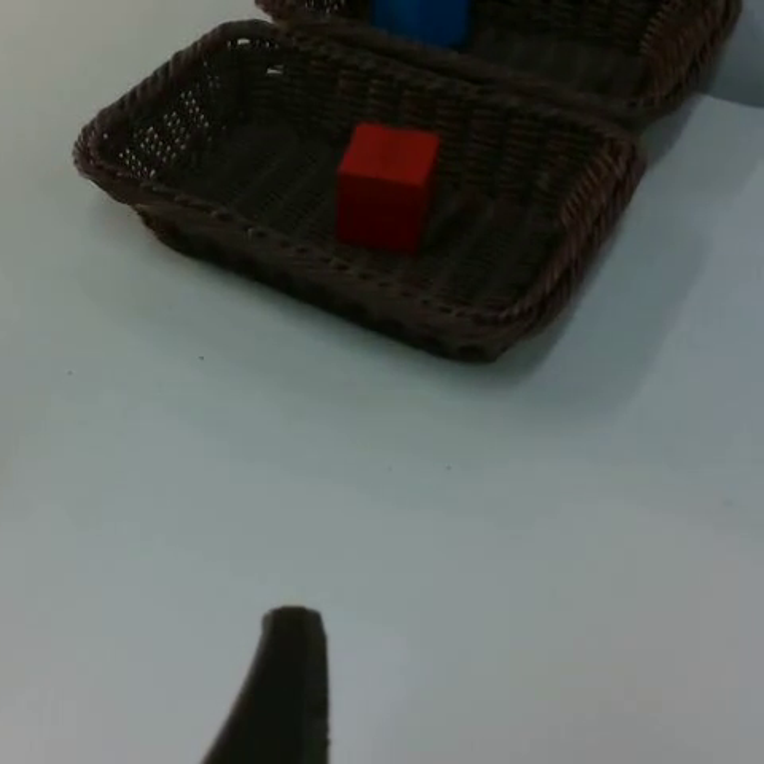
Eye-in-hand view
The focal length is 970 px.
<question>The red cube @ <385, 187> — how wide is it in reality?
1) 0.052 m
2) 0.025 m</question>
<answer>1) 0.052 m</answer>
